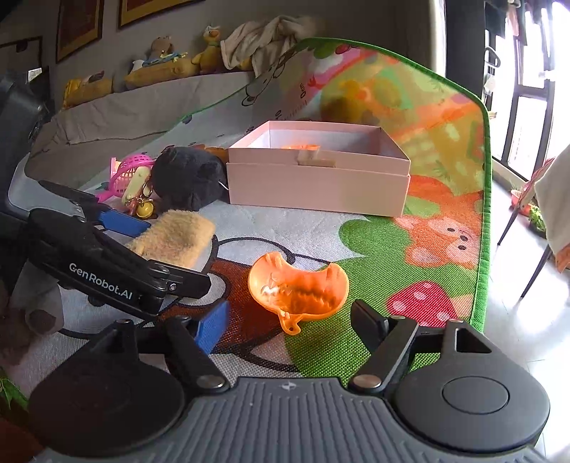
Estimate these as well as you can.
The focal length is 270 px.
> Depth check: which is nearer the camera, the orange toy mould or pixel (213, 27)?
It's the orange toy mould.
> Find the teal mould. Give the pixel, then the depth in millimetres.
I can't tell, because I don't see any teal mould.
